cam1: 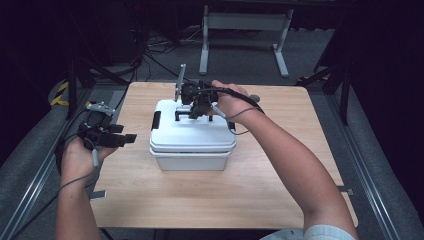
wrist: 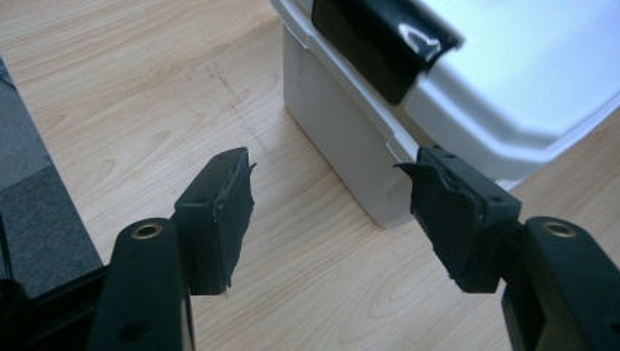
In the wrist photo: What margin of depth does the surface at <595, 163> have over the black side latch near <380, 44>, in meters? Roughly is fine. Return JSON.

{"result_m": 0.18}

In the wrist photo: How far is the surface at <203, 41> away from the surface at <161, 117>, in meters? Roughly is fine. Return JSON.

{"result_m": 0.10}

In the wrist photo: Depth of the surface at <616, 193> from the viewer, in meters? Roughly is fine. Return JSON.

{"result_m": 0.31}

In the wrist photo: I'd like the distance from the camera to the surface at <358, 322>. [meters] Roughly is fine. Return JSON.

{"result_m": 0.25}

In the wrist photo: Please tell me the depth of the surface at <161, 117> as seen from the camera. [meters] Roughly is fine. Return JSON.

{"result_m": 0.29}

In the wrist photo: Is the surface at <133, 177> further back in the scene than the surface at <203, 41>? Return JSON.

{"result": false}

